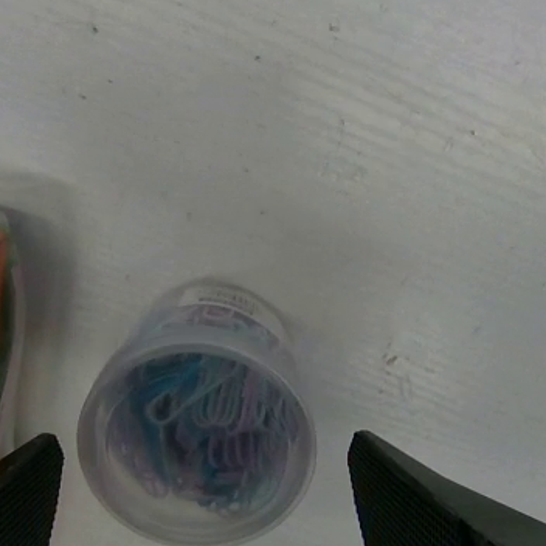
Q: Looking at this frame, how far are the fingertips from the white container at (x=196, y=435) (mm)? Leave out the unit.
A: 5
